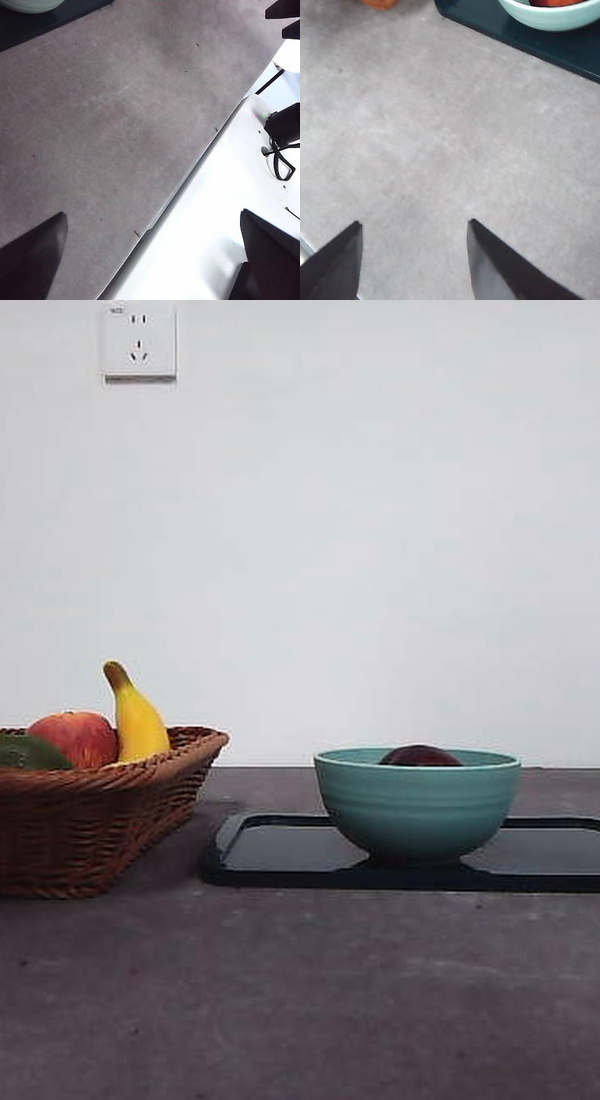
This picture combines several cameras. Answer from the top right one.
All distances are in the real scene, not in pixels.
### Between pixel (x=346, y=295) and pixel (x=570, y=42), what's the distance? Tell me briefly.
From pixel (x=346, y=295) to pixel (x=570, y=42) it is 0.292 m.

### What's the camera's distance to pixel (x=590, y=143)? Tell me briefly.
The depth at pixel (x=590, y=143) is 0.294 m.

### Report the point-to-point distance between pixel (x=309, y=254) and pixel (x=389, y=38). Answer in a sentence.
The direct distance between pixel (x=309, y=254) and pixel (x=389, y=38) works out to 0.230 m.

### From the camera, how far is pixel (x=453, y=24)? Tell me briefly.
The range from the camera to pixel (x=453, y=24) is 0.370 m.

